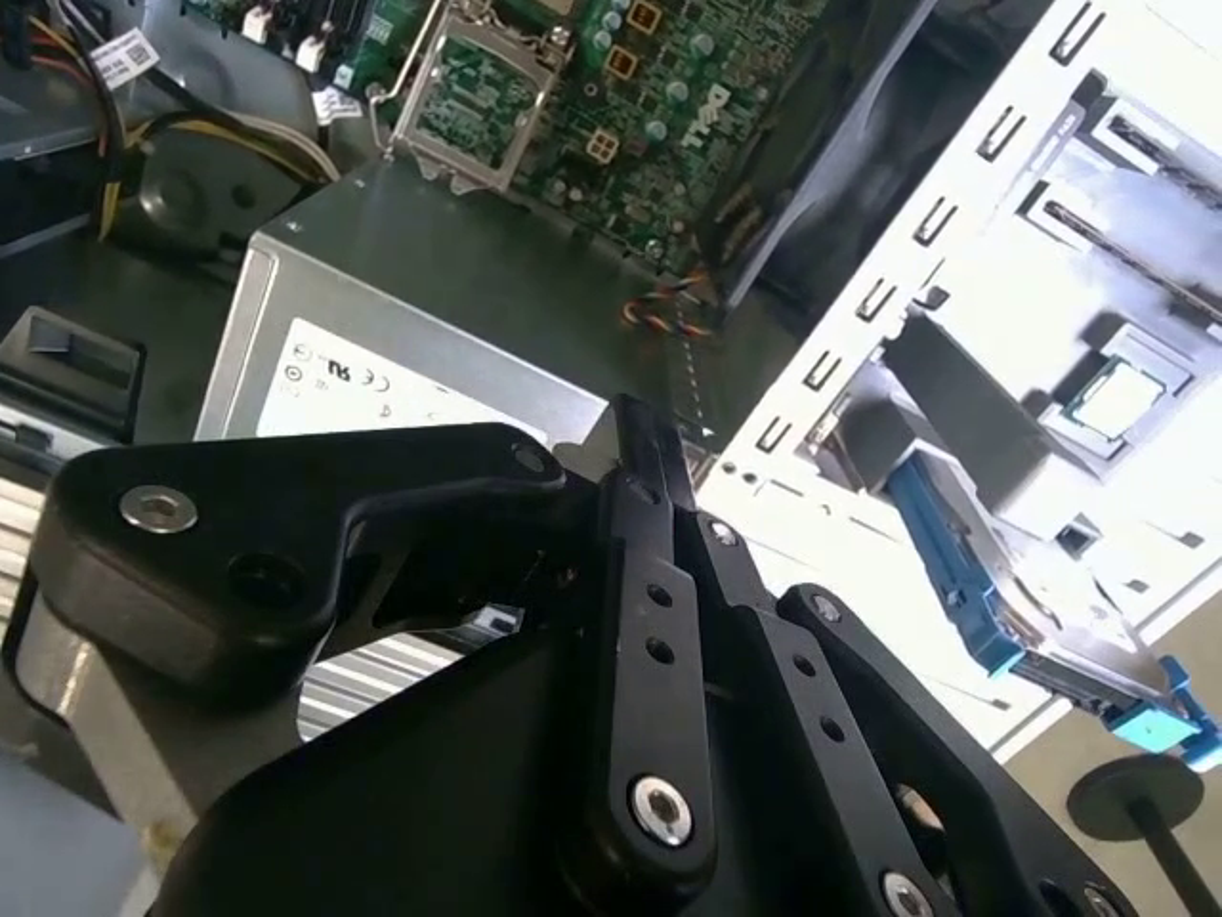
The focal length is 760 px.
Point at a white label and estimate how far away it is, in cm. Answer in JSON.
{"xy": [125, 56], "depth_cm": 27.9}
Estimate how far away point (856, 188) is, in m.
0.188
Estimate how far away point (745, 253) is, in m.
0.206
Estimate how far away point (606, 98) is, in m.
0.306
